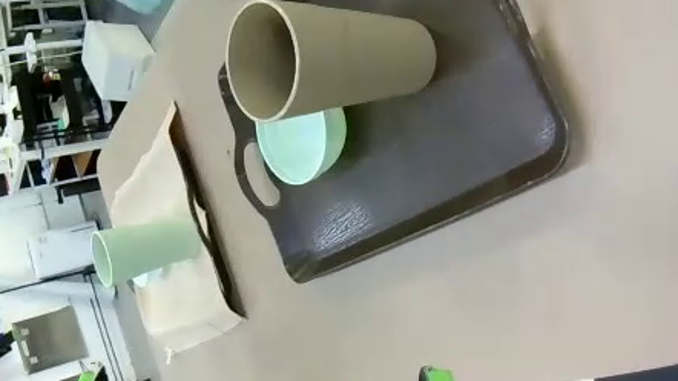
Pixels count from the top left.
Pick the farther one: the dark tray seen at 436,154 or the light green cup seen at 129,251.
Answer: light green cup
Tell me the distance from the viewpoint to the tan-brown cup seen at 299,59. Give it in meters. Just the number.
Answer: 0.340
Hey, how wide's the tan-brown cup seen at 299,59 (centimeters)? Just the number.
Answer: 7.1
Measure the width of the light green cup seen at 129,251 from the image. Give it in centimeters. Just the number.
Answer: 6.8
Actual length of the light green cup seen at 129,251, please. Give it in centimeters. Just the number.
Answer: 16.3
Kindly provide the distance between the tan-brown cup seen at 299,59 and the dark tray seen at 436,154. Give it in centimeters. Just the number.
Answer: 18.2
